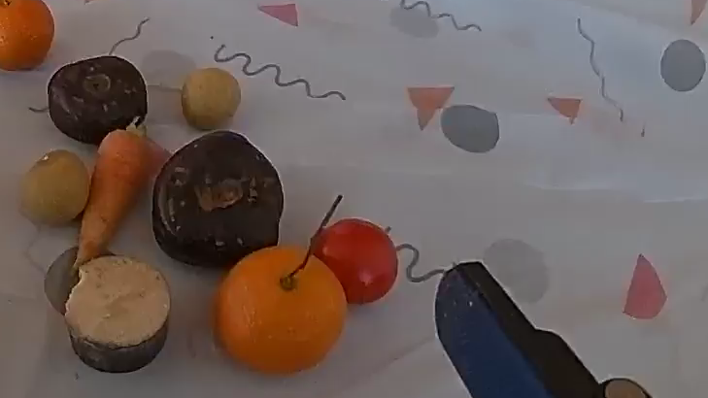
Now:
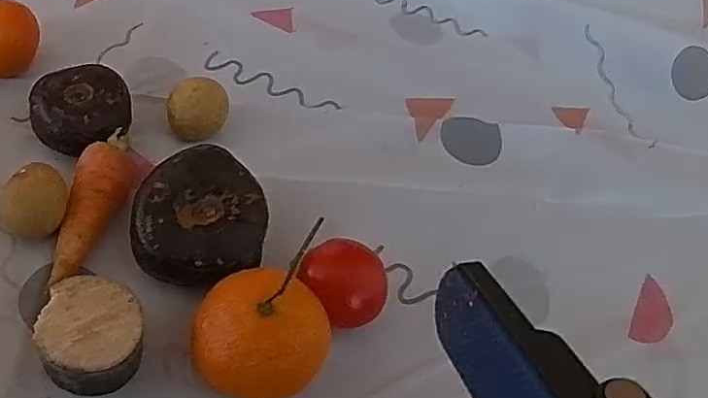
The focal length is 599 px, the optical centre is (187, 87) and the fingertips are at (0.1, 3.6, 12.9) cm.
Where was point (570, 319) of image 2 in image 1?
[567, 296]
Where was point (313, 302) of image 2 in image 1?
[329, 278]
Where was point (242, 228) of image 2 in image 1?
[259, 210]
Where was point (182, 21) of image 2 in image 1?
[189, 16]
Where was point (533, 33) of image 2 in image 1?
[527, 28]
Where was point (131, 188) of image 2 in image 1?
[151, 174]
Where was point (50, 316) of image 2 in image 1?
[80, 295]
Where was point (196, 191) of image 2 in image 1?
[215, 175]
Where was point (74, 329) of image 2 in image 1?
[104, 306]
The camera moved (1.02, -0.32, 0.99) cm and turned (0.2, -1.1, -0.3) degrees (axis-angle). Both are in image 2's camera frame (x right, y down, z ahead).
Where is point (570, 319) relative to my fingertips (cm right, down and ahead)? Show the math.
Match in image 1: (567, 296)
Lens distortion: too large to triangulate
Depth ≈ 17.8 cm
Right of the camera ≈ 14.3 cm
Down from the camera ≈ 8.7 cm
Offset = (right, down, depth) - fingertips = (14.3, 8.7, 17.8) - (0.1, 3.6, 12.9) = (14.2, 5.1, 4.9) cm
Between the fingers? no
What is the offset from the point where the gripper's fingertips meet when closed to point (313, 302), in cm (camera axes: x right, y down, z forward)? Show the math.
Match in image 1: (329, 278)
Lens distortion: significant, but it mostly cancels in the depth
With the camera's turn undone = (329, 278) rotated by (-0.2, 1.1, 0.3) degrees = (340, 282)
Parallax in x = 340 - 313 = 27 px
Pixels from centre = 340 - 187 = 153 px
Depth = (focal length · move right - pixels from centre · move ahead) / parallax = (599 · 1.02 - 153 · 0.99) / 27 = (610.98 - 151.47) / 27 = 459.51 / 27 = 17.0 cm
Right of the camera ≈ 3.8 cm
Down from the camera ≈ 6.5 cm
Offset = (right, down, depth) - fingertips = (3.8, 6.5, 17.0) - (0.1, 3.6, 12.9) = (3.7, 2.9, 4.1) cm
Between the fingers? no
